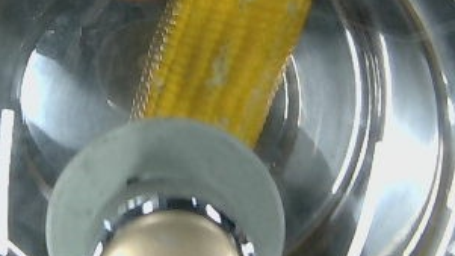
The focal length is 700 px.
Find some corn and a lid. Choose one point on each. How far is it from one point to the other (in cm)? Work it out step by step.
Corn: at (238, 11), depth ≈ 26.1 cm
Lid: at (2, 31), depth ≈ 30.7 cm
Gap across the image ≈ 9.7 cm
Depth gap = 30.7 - 26.1 = 4.6 cm
Distance = sqrt(gap across the image^2 + depth gap^2) = sqrt(9.7^2 + 4.6^2) = 10.7 cm
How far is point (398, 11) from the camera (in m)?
0.247
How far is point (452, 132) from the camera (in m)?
0.247
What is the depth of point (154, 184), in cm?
18.5
